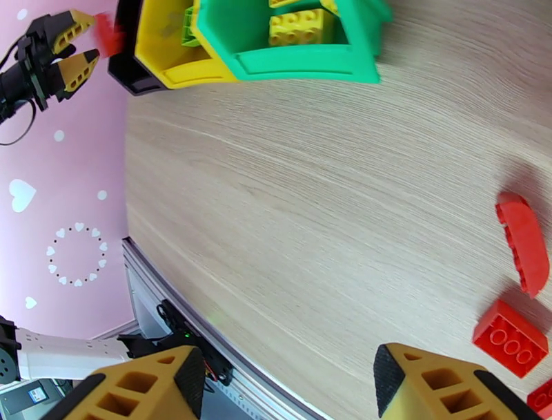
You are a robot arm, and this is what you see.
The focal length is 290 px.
How far away from the viewer does the surface at x=106, y=228 sit? Roughly is fine.
Answer: Roughly 580 mm.
How far away from the viewer does the surface at x=484, y=286 sit? Roughly is fine.
Answer: Roughly 164 mm.
How far away from the viewer does the surface at x=383, y=356 sit? Roughly is fine.
Answer: Roughly 82 mm.
How far away from the viewer does the surface at x=474, y=269 sit? Roughly is fine.
Answer: Roughly 168 mm.
How far away from the viewer does the surface at x=248, y=99 sit? Roughly is fine.
Answer: Roughly 262 mm.
